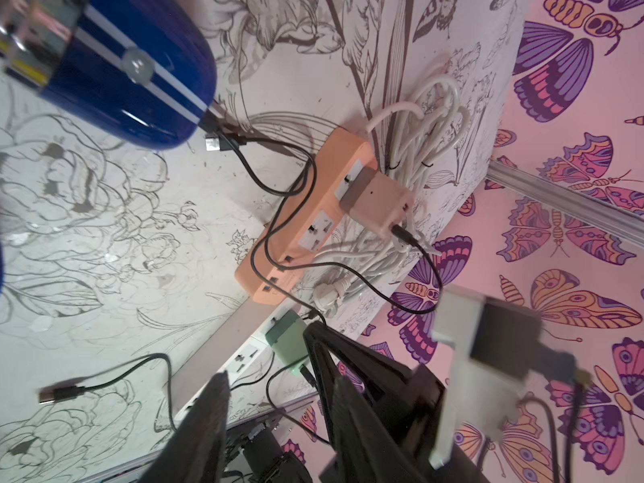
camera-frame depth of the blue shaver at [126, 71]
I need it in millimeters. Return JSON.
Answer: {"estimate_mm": 86}
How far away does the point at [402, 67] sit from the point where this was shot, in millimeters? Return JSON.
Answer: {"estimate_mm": 259}
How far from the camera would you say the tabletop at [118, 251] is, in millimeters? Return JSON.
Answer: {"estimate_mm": 150}
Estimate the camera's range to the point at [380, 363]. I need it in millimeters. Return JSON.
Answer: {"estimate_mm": 206}
